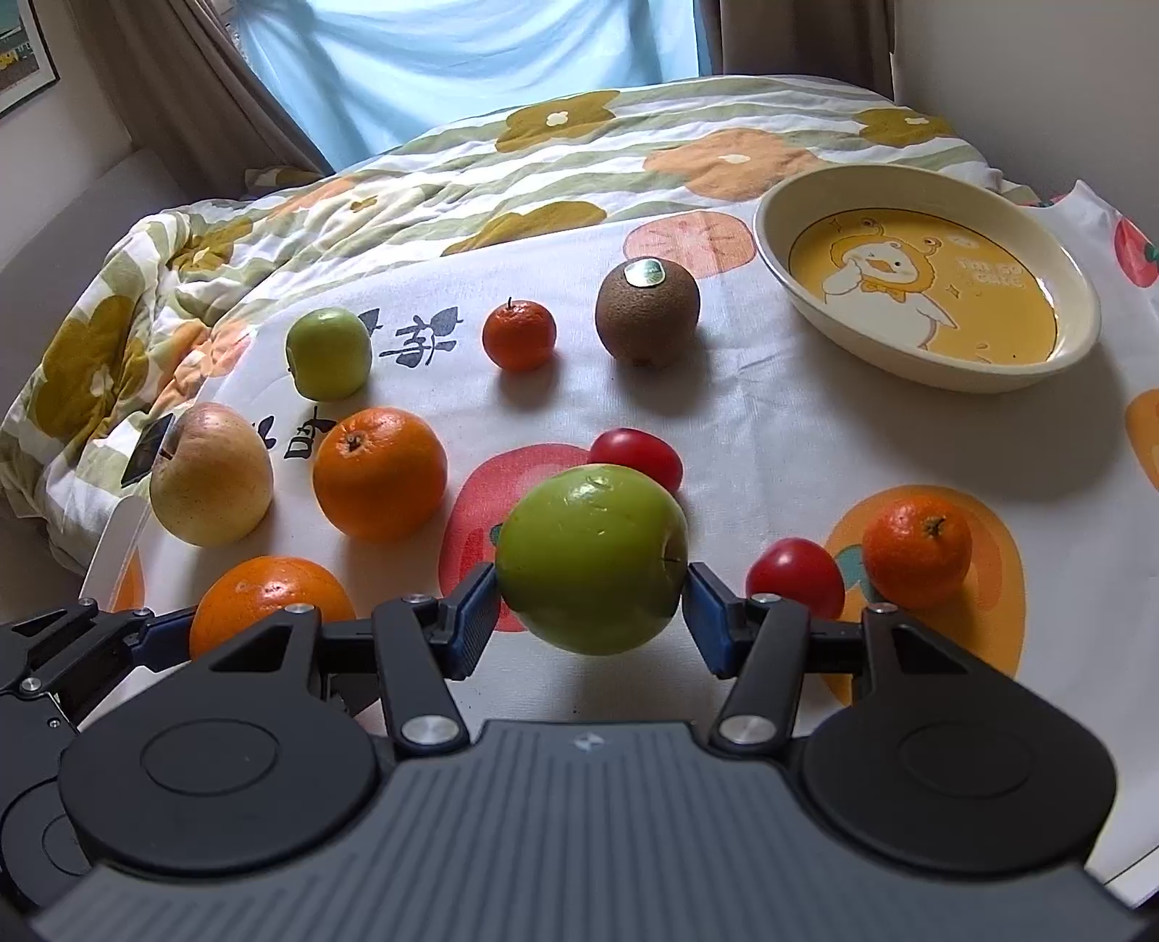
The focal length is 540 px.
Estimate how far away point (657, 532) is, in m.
0.123
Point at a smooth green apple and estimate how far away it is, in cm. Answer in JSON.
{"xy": [592, 559], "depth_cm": 11.8}
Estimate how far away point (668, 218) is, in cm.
34.2
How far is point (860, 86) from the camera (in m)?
1.099
